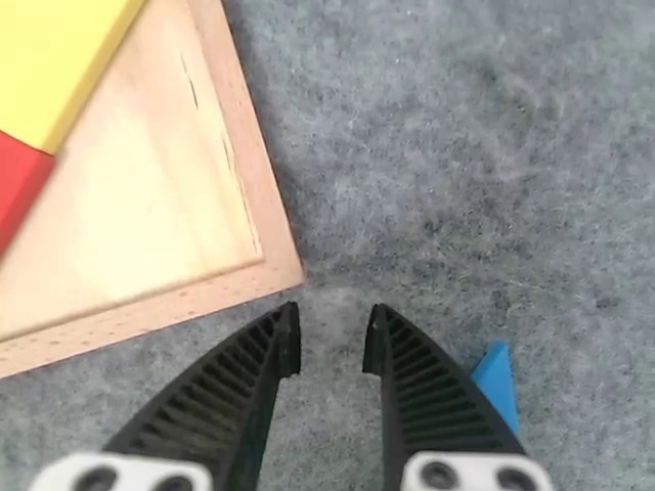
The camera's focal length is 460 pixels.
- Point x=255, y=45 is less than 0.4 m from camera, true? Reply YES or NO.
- YES
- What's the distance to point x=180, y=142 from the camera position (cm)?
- About 14.9 cm.
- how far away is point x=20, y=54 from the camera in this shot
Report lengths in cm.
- It's 13.5 cm away.
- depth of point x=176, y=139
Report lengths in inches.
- Point x=176, y=139 sits about 5.8 in away.
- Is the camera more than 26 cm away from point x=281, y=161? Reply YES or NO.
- NO
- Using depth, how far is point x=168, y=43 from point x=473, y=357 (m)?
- Roughly 0.143 m in a straight line.
